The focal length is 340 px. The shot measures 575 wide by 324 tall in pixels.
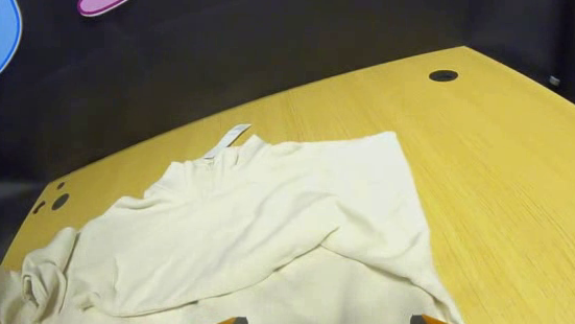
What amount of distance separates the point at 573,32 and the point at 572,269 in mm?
689

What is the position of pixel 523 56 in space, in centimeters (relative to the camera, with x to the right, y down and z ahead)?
(57.1, -31.0, 64.3)

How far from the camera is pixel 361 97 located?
0.603 metres

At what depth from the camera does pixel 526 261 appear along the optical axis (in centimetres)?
23.2

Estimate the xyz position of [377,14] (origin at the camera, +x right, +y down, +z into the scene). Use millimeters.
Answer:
(171, -339, 596)

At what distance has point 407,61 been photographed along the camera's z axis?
2.287ft

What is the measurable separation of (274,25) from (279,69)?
0.370 ft

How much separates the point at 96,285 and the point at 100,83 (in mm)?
436

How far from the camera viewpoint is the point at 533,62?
2.099 feet

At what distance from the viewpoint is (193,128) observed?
721 mm

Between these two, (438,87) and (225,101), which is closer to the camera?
(438,87)

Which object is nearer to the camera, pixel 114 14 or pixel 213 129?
pixel 114 14

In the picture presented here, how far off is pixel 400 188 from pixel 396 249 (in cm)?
9.6

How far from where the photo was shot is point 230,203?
0.431 metres

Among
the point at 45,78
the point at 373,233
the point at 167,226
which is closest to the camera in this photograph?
the point at 373,233

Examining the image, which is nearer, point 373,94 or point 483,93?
point 483,93

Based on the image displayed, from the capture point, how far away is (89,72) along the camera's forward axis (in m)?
0.555

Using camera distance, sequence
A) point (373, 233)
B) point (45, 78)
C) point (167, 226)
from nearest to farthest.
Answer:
point (373, 233)
point (167, 226)
point (45, 78)

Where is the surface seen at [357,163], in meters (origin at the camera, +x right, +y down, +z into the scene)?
(0.088, 0.002, 0.417)

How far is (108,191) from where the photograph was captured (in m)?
0.612

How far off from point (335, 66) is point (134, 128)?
1.538 ft

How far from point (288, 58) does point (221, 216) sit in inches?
15.82

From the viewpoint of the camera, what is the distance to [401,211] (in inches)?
12.77
